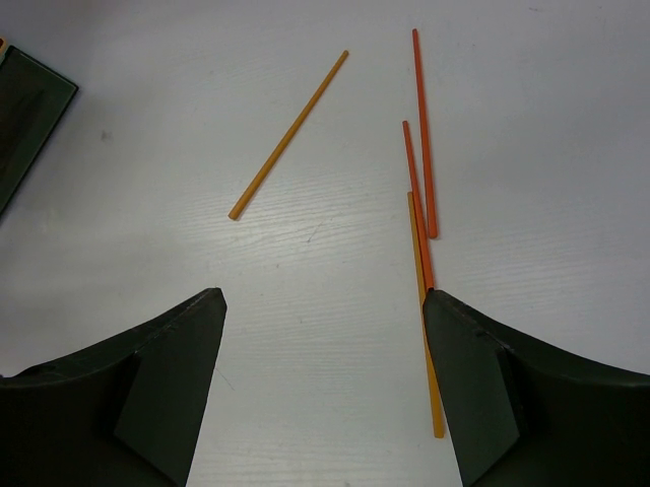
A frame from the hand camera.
Would tapping the orange chopstick seen at (x=428, y=161) from the left move it closer to the middle of the image?
Answer: no
Assuming the lens faces north, is the orange chopstick seen at (x=428, y=161) east or west of the yellow-orange chopstick seen at (x=242, y=202)?
Answer: east
